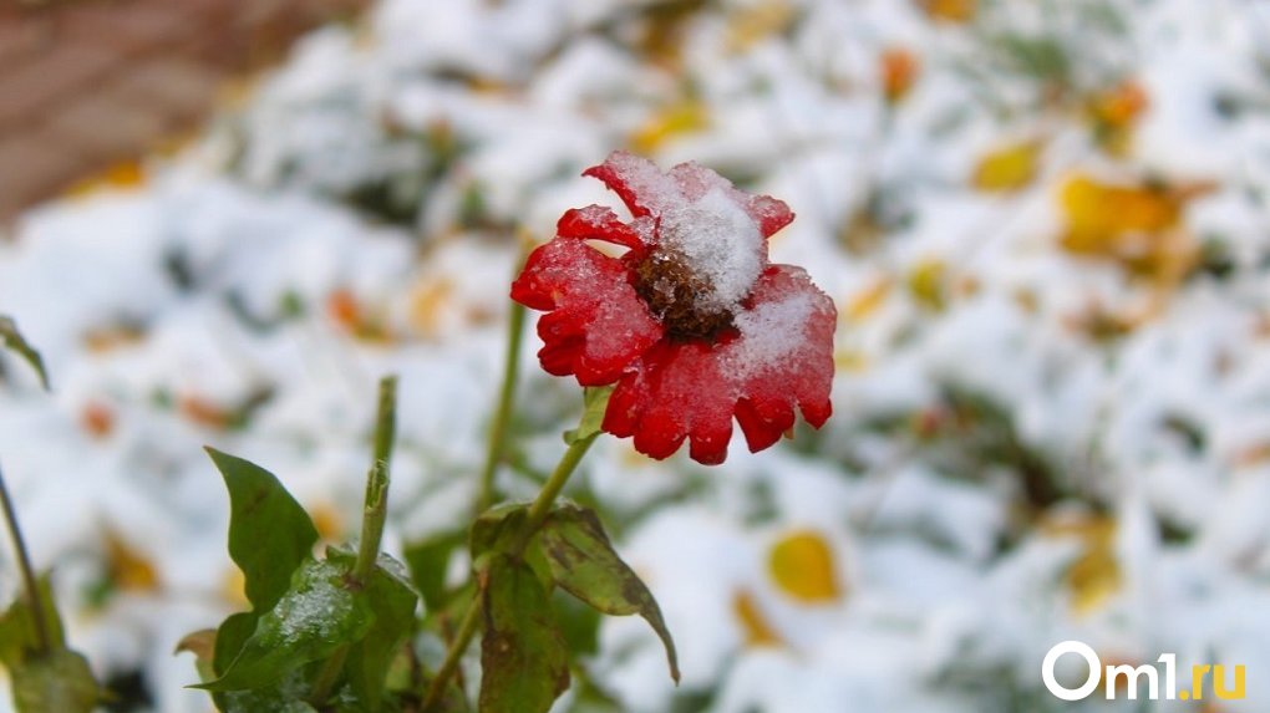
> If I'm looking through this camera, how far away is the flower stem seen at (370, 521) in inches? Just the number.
13.8
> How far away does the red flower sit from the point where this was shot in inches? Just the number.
13.8
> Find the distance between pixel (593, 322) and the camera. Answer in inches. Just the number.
13.2
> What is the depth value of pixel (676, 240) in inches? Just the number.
13.8
